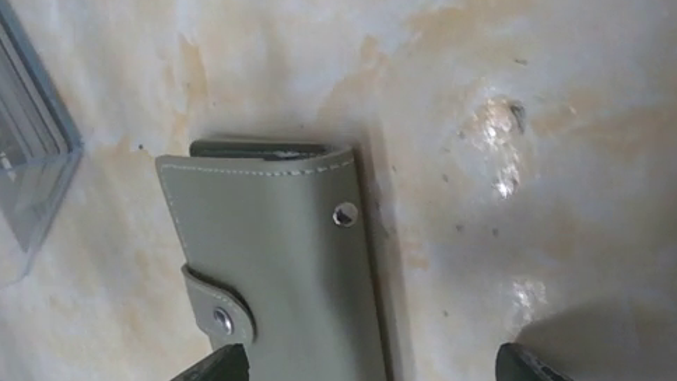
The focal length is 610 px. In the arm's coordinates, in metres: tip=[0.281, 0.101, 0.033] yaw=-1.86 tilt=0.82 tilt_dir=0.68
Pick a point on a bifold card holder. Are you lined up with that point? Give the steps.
Bifold card holder: at (263, 196)
Where the gripper would land, going straight down: (431, 319)
Gap right in the image ≈ -0.041 m
Gap up in the image ≈ 0.030 m
Image right, in the arm's axes = (cos(yaw), sin(yaw)) = (cos(-1.86), sin(-1.86)) = (-0.285, -0.958)
Image up, in the arm's axes = (-sin(yaw), cos(yaw)) = (0.958, -0.285)
Move = gap right × image right + gap up × image up = -0.041 × (-0.285, -0.958) + 0.030 × (0.958, -0.285) = (0.040, 0.031) m
Goal = tip + move = (0.281, 0.101) + (0.040, 0.031) = (0.321, 0.132) m
Length of the move = √(0.040² + 0.031²) = 0.051 m
Lined up (within 0.02 m)? 0.051 ≥ 0.02, so no
